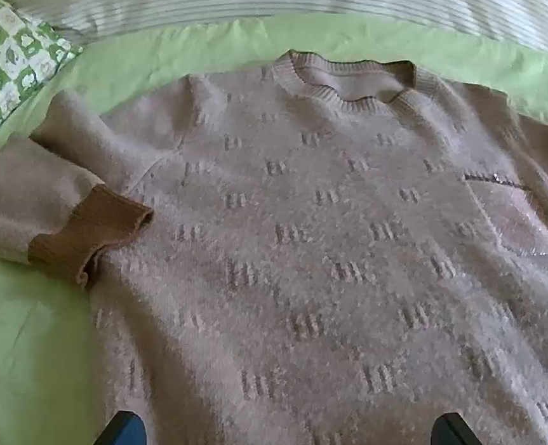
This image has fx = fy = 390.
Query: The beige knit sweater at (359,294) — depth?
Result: Roughly 23.1 centimetres.
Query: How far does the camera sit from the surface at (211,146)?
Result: Roughly 32.6 centimetres.
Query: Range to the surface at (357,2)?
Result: Roughly 47.2 centimetres.
